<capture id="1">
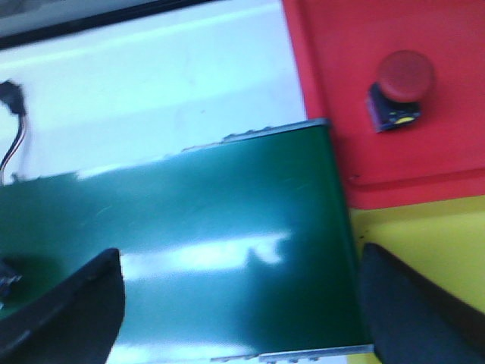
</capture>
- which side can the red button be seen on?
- right
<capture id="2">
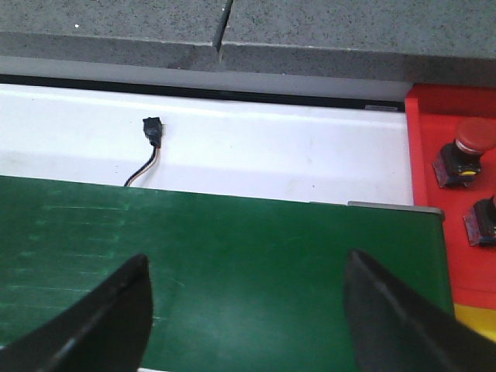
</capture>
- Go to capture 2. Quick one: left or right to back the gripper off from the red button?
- left
